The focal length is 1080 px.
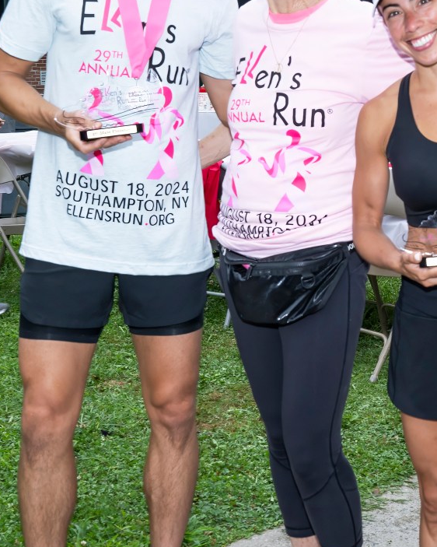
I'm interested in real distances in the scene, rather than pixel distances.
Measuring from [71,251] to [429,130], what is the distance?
0.97m

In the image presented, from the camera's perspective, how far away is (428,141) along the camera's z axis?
8.08ft

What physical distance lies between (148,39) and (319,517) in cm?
130

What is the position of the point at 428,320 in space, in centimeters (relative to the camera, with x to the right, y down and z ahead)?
(49, 11, 249)

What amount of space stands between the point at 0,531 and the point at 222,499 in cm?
82

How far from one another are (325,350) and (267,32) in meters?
0.81

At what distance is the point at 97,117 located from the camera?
2610 mm

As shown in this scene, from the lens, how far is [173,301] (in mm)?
2903

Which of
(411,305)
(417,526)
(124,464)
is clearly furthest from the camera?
(124,464)

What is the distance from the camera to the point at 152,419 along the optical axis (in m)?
3.04

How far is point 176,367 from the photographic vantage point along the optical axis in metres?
2.95

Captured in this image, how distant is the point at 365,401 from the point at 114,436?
1225 mm

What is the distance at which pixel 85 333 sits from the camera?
9.41 ft

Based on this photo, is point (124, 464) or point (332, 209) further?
point (124, 464)

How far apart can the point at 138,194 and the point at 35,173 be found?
0.98ft

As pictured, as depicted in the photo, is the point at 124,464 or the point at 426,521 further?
the point at 124,464

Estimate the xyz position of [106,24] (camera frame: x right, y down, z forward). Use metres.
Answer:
(-0.28, -0.63, 2.73)

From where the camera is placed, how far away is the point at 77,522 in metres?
3.84

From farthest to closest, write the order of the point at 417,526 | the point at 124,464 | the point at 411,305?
1. the point at 124,464
2. the point at 417,526
3. the point at 411,305

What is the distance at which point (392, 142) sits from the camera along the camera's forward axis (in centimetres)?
252

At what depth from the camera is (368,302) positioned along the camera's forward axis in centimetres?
735

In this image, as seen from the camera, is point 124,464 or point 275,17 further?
point 124,464

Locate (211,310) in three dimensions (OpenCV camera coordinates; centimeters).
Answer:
(-5, 25, 718)
